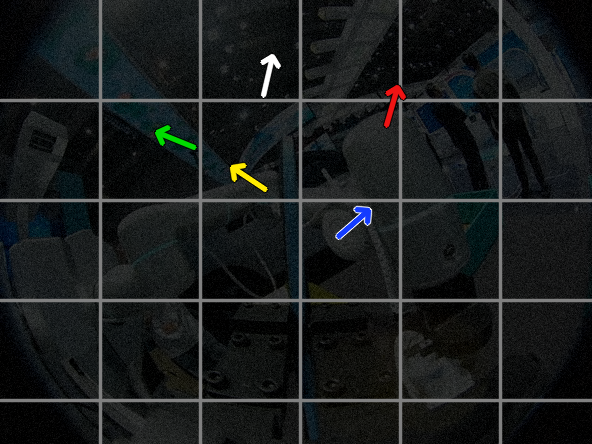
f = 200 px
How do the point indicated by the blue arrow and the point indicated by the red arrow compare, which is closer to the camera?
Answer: The point indicated by the blue arrow.
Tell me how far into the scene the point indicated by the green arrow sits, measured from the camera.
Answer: 4.64 m.
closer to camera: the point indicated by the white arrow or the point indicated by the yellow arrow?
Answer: The point indicated by the white arrow.
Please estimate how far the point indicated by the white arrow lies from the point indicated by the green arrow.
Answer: 4.30 m.
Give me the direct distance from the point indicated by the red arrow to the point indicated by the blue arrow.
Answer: 9.43 m.
